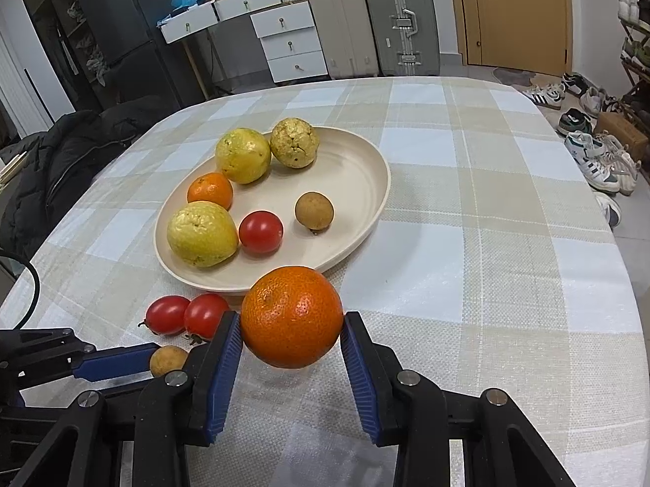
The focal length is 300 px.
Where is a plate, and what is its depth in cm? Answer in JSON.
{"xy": [349, 169], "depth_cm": 27.4}
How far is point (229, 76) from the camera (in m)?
2.195
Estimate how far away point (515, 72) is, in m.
1.516
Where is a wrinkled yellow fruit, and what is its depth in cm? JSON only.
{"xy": [201, 234], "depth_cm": 20.6}
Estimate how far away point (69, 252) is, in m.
0.333
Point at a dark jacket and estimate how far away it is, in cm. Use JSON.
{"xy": [85, 140], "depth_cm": 71.0}
